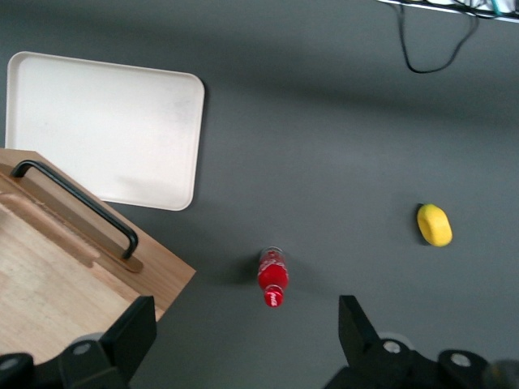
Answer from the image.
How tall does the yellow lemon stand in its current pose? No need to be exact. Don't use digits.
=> Five centimetres.
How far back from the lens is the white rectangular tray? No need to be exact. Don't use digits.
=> Sixty-two centimetres.
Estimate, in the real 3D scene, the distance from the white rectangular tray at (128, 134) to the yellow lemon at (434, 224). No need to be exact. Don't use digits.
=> Sixty-two centimetres.
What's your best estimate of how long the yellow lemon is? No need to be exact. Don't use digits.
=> Eight centimetres.
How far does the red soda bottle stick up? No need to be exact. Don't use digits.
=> Nineteen centimetres.
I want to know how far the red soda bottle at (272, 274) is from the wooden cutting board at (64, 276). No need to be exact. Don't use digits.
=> Twenty-nine centimetres.
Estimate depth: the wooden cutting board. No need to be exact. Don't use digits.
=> Thirty-six centimetres.
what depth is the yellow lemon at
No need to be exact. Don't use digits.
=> Fifty-nine centimetres.
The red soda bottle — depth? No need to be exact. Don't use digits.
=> Fifty-two centimetres.
